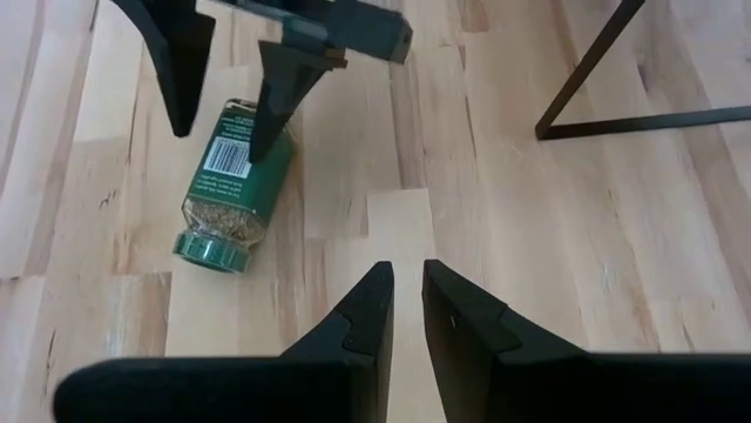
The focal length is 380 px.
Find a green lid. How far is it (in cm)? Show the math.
Position in the image: (209, 252)
Opposite edges: (176, 240), (246, 263)
Size in the image = sqrt((246 - 176)**2 + (263 - 240)**2) = 74 px
Real size ~ 4.3 cm
Distance = focal length * real size / size in the image = 380 * 4.3 / 74 = 22.1 cm
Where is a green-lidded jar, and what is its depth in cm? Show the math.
Position in the image: (236, 187)
Opposite edges: (196, 172), (274, 203)
Size in the image = sqrt((274 - 196)**2 + (203 - 172)**2) = 84 px
Real size ~ 5.0 cm
Distance = focal length * real size / size in the image = 380 * 5.0 / 84 = 22.6 cm
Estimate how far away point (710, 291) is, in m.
0.24
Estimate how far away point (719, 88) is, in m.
0.29
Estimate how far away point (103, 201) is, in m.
0.28
